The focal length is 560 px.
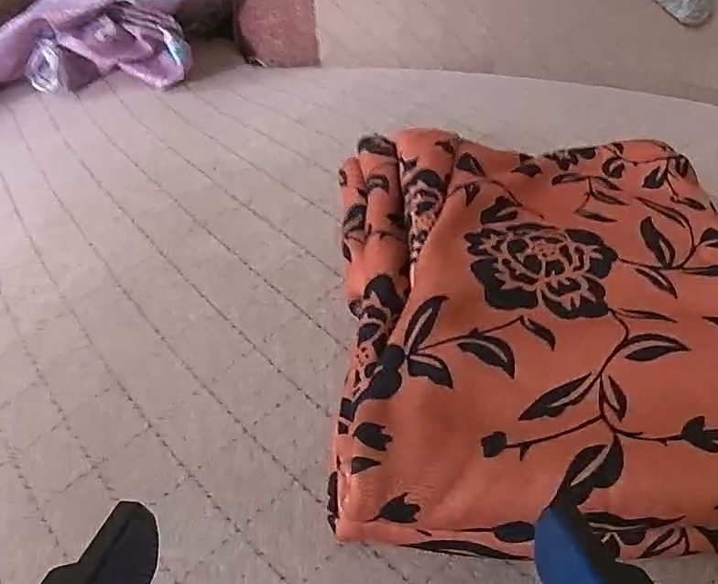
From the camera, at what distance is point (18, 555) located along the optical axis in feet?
0.663

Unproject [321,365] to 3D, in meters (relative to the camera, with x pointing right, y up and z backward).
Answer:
(-0.018, -0.036, -0.277)

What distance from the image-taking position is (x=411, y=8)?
0.582m

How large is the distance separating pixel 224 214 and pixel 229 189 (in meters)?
0.030

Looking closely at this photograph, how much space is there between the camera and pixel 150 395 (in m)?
0.268

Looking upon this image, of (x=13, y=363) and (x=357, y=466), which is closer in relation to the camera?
(x=357, y=466)

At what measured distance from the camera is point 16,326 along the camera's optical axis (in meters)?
0.301

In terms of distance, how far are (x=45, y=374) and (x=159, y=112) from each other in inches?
11.26

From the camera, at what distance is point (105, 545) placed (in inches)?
3.38

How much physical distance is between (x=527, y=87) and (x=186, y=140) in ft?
1.085

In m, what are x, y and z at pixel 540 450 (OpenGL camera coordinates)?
(0.061, -0.052, -0.177)

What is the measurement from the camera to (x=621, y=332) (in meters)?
0.217

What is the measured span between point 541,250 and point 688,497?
0.127 meters

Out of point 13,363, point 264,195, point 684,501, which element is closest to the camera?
point 684,501

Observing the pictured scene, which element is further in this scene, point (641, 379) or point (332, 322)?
point (332, 322)

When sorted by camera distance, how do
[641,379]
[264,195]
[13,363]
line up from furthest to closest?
[264,195]
[13,363]
[641,379]

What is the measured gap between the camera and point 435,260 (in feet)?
0.780

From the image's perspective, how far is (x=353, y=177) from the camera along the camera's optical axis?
0.314 m

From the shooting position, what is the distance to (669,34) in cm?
56.1

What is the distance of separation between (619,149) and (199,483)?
30.9 centimetres

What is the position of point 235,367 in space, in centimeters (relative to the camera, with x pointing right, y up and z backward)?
(-6.2, -3.7, -28.0)

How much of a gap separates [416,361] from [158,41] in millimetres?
500

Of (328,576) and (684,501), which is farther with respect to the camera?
(328,576)
